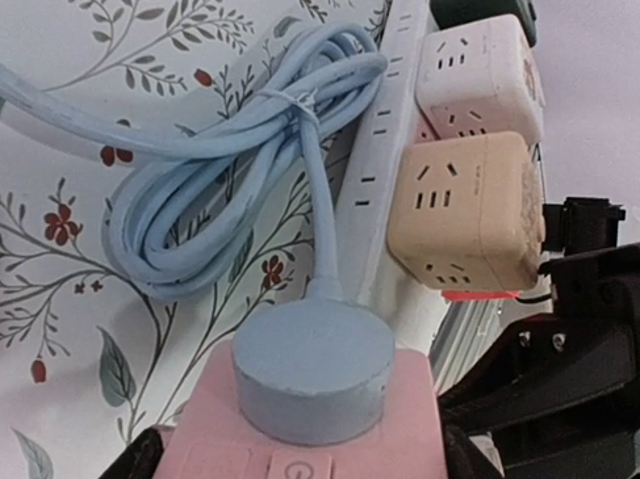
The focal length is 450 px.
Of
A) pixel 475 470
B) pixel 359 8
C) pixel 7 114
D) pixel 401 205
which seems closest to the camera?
pixel 475 470

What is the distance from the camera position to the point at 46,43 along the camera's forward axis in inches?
4.66

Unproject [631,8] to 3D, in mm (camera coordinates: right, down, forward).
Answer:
(434, -311, 458)

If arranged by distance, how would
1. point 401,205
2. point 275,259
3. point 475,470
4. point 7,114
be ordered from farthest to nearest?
point 275,259 → point 401,205 → point 7,114 → point 475,470

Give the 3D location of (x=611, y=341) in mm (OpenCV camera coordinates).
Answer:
(94, 34, 122)

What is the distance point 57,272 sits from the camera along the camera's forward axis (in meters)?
0.130

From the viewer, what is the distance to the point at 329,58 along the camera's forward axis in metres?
0.210

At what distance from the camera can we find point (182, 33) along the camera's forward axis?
0.161 m

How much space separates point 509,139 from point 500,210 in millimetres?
33

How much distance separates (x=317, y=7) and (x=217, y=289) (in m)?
0.160

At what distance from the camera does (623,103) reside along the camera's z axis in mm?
560

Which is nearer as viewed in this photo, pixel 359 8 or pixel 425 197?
pixel 425 197

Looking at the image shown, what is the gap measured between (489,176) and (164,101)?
126mm

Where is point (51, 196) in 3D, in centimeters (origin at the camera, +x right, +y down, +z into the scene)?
(-8.7, -1.4, 12.7)

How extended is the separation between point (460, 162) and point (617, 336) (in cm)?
8.8

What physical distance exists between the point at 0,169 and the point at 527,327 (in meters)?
0.196

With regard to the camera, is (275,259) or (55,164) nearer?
(55,164)

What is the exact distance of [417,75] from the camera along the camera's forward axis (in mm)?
211

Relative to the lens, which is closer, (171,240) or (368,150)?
(171,240)

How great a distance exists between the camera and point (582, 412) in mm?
142

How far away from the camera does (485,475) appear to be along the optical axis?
7.3 centimetres

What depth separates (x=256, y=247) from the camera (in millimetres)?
201

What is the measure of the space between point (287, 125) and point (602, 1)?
0.577m
